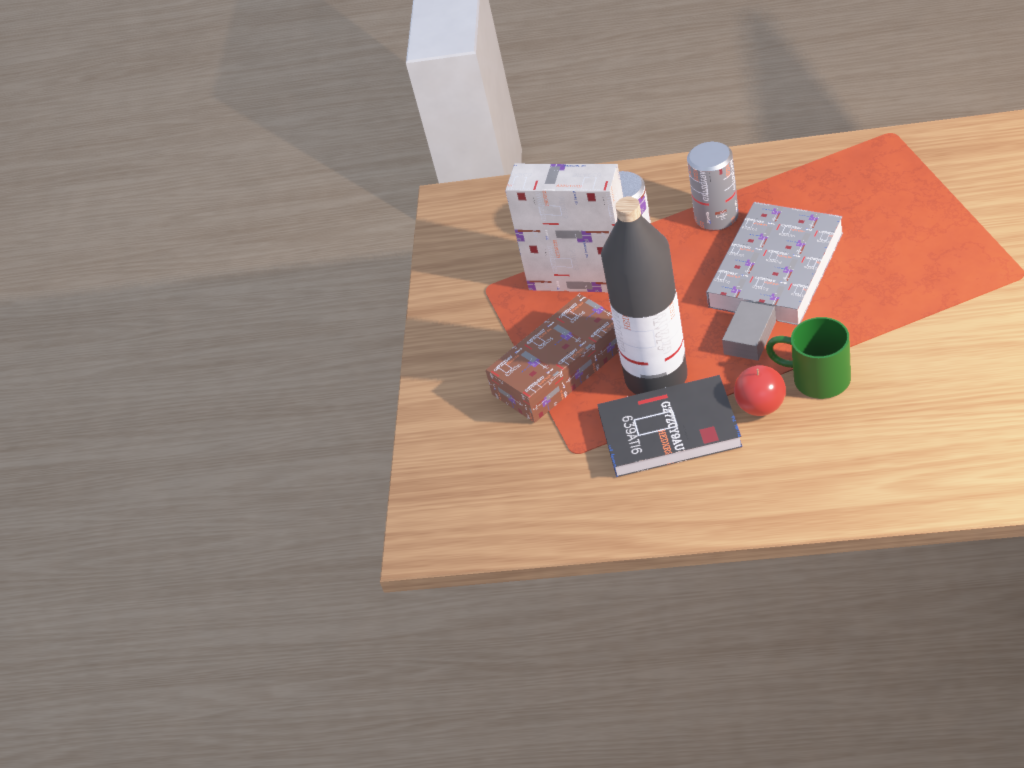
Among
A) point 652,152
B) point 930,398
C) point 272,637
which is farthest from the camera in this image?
point 652,152

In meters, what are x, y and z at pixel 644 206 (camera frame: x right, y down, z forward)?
(0.193, -0.259, 2.333)

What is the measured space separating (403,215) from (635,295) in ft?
6.377

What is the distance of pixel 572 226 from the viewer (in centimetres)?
225.6

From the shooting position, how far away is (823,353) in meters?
2.165

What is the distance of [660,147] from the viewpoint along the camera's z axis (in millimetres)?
3915

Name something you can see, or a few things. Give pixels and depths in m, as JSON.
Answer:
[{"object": "box", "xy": [563, 222], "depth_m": 2.254}, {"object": "bottle", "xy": [643, 301], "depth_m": 2.048}]

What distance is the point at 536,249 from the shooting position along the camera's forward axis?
90.78 inches

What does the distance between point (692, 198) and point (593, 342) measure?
1.045 feet

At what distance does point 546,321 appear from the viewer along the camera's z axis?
2246 millimetres

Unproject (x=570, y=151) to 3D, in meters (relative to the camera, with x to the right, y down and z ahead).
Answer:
(0.145, -0.577, 3.967)

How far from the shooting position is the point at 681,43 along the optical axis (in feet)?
13.752

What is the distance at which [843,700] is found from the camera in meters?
2.789

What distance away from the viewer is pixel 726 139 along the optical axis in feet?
12.762

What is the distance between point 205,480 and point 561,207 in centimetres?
146.7

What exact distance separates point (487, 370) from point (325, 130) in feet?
7.097

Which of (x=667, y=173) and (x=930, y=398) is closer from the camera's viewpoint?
(x=930, y=398)

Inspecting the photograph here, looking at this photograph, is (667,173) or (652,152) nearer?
(667,173)
